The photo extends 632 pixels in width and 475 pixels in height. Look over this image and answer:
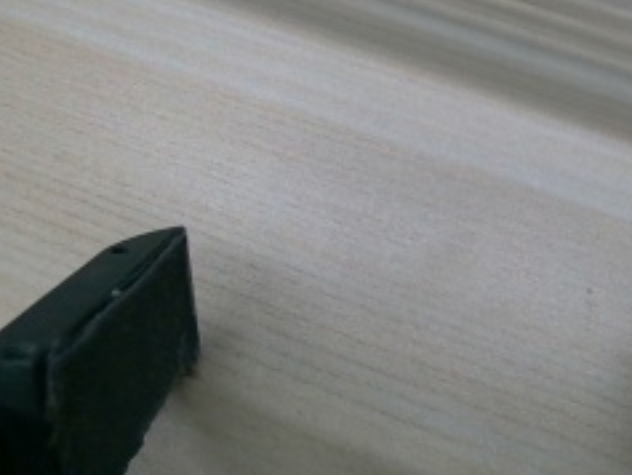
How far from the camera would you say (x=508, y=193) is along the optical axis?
0.356 feet

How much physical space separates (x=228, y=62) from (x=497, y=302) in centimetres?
7.9

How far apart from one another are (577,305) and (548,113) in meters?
0.042

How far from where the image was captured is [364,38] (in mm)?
130

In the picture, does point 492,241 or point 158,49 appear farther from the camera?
point 158,49

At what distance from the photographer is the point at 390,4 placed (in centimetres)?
13.3

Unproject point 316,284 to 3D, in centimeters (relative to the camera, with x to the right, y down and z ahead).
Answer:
(0.0, 0.8, 10.6)

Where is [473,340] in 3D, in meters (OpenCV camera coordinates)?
(0.027, 0.018, 0.098)

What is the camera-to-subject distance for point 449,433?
0.092m

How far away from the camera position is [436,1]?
13.2 cm

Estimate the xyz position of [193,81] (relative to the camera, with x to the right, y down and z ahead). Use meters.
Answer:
(-0.026, -0.034, 0.130)

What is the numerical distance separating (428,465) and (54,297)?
59mm

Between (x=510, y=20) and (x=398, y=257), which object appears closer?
(x=398, y=257)

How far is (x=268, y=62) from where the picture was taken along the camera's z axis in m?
0.130

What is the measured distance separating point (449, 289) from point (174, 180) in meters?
0.058

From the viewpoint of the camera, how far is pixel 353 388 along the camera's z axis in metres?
0.097

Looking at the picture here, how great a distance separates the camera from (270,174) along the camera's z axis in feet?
0.385

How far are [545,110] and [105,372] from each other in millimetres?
95

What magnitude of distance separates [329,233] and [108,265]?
4.4 centimetres

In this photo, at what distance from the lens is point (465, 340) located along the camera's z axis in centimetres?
9.8

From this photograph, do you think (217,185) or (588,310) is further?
(217,185)
